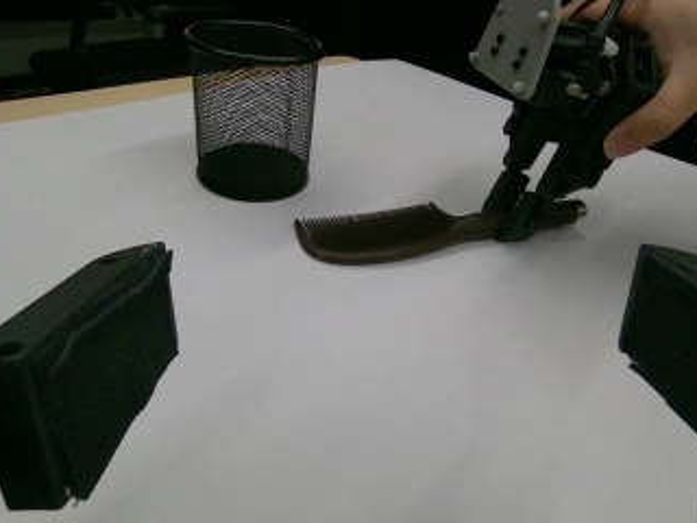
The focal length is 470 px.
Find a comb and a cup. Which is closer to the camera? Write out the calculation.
Comb: at (395, 234), depth ≈ 31.3 cm
Cup: at (253, 57), depth ≈ 27.0 cm
Comparison: 27.0 < 31.3
Answer: cup
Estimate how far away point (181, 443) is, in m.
0.18
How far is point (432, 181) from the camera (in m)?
0.40
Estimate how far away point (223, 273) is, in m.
0.27
